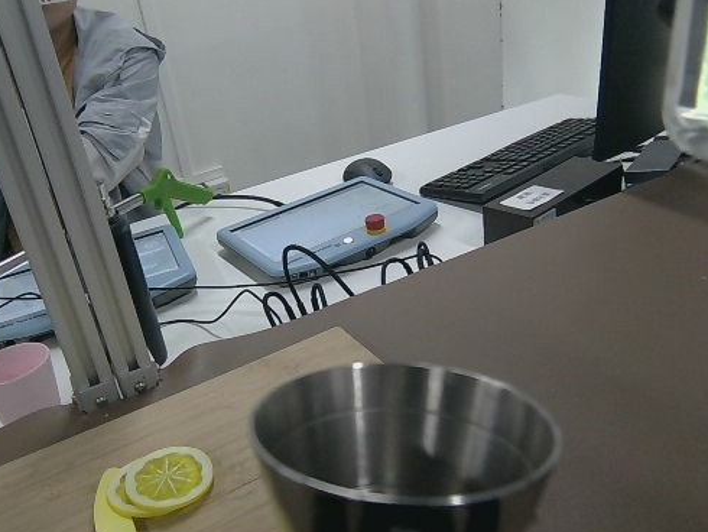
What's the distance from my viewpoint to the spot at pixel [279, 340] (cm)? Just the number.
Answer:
60.3
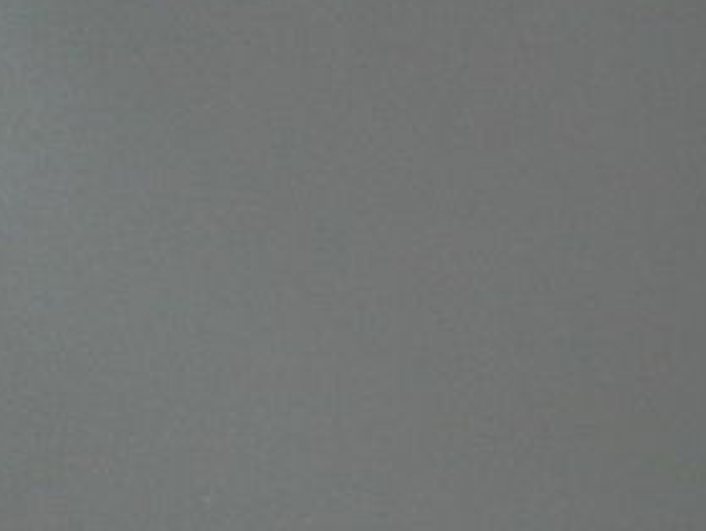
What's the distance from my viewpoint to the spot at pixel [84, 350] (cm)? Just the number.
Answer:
39.9
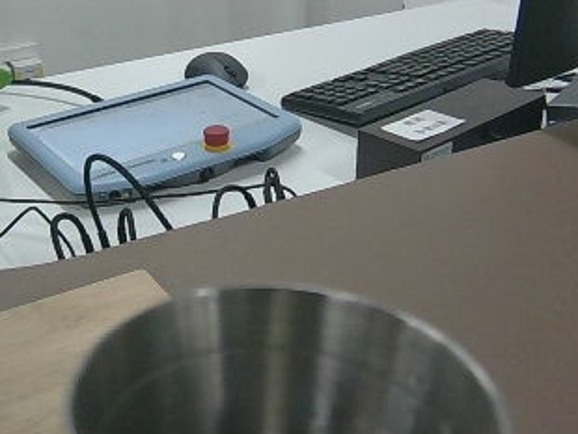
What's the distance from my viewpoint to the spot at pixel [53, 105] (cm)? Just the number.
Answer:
115.1
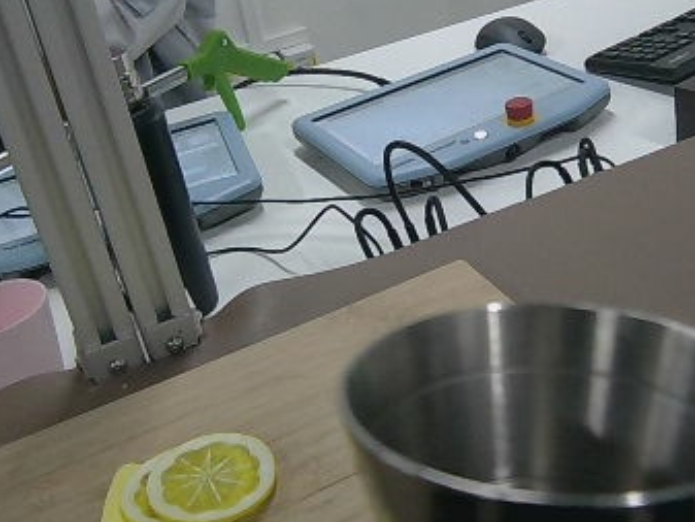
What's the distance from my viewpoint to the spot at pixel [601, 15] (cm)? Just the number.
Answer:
126.6
